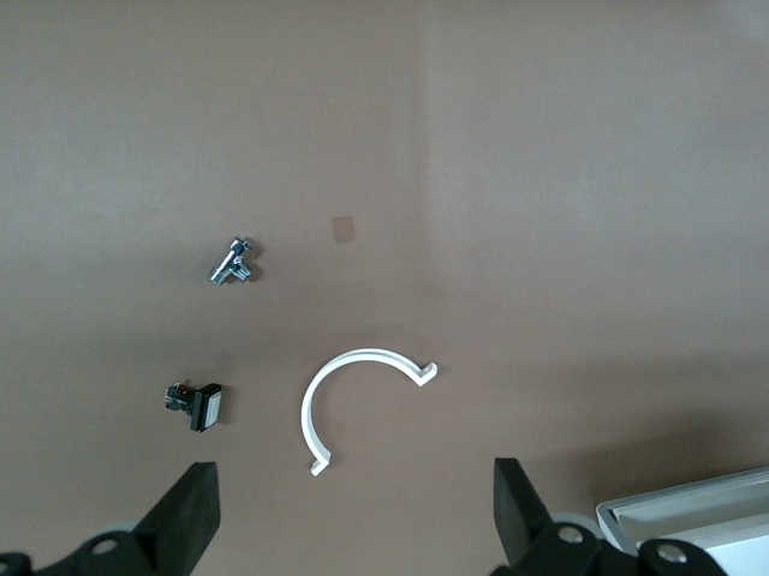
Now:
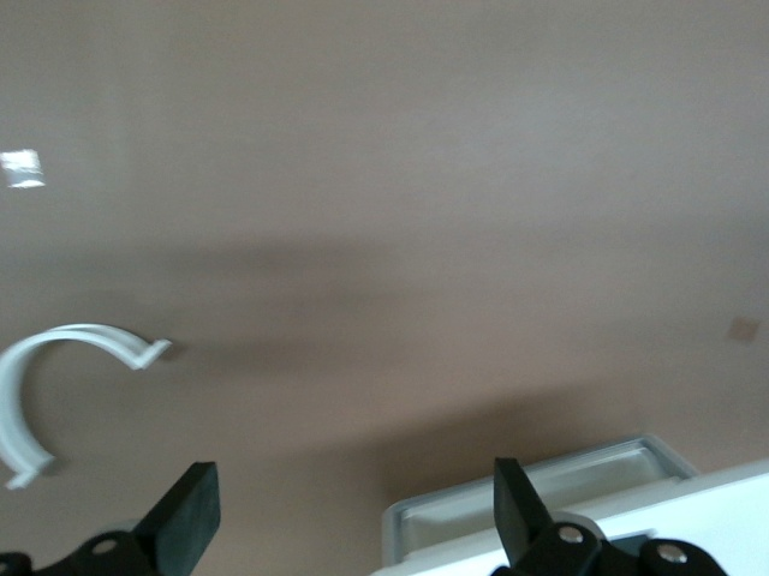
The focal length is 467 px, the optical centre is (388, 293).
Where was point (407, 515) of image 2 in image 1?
[617, 513]
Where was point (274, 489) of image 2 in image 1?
hidden
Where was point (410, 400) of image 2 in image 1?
[621, 418]
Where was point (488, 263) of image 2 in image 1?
[695, 310]
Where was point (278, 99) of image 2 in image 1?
[543, 181]
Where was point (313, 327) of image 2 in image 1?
[550, 356]
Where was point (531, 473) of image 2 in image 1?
[722, 483]
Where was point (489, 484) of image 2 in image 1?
[686, 491]
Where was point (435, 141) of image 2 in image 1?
[661, 215]
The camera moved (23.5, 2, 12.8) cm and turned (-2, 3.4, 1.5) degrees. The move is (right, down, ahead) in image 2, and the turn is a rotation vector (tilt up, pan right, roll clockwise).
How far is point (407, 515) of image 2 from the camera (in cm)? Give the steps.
Match in image 1: (617, 513)
Lens distortion: small
Without the rotation = (617, 513) rotated by (2, -3.4, -1.5) degrees = (586, 482)
Parallax in x = 586 - 407 = 179 px
Pixels from centre = 586 - 388 = 198 px
Depth = (focal length * move right - pixels from centre * move ahead) / parallax = (467 * 23.5 - 198 * 12.8) / 179 = (10974.5 - 2534.4) / 179 = 8440.1 / 179 = 47.2 cm
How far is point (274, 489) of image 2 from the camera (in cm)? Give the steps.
Match in image 1: hidden, so can't triangulate
Depth by eye: about 47.9 cm
